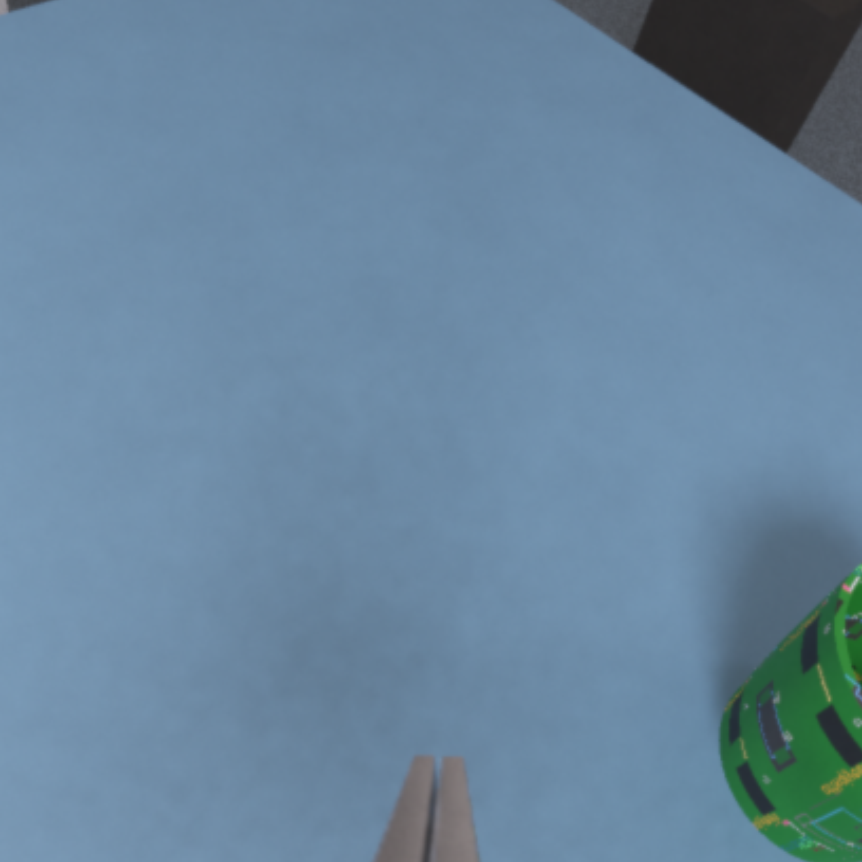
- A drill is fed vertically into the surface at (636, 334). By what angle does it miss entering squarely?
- around 0 degrees
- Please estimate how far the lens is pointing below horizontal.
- around 51 degrees
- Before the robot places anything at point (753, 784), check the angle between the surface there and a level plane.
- around 86 degrees
